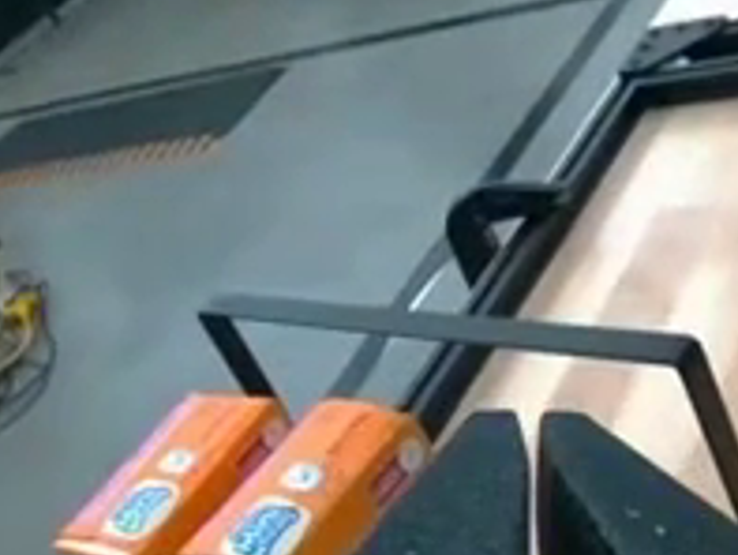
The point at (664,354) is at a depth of 0.30 m.
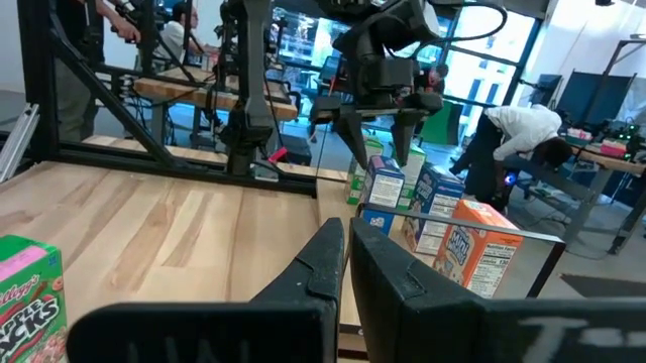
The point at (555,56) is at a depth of 4.20 m.
